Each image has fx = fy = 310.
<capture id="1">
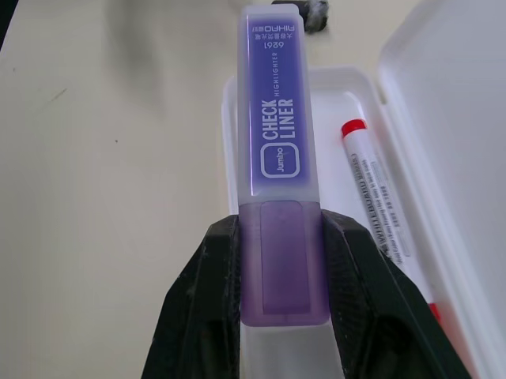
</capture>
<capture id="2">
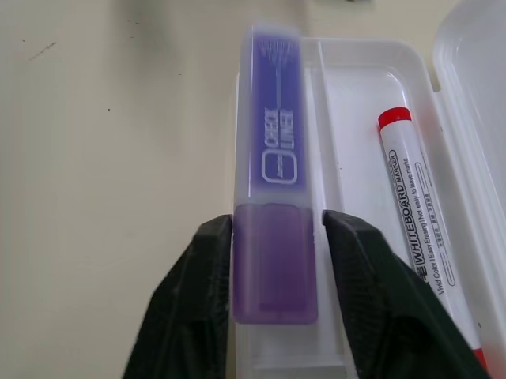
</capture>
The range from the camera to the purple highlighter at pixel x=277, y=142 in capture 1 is 100 mm.
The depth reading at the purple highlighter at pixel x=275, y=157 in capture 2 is 103 mm.
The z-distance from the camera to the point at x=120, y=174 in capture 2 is 138 mm.
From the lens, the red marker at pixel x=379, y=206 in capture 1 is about 153 mm away.
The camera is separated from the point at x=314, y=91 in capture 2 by 155 mm.
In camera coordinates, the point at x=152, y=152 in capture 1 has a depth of 175 mm.
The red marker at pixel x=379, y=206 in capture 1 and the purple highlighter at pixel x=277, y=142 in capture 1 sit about 80 mm from each other.
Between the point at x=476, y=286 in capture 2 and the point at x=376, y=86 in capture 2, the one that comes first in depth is the point at x=476, y=286 in capture 2.
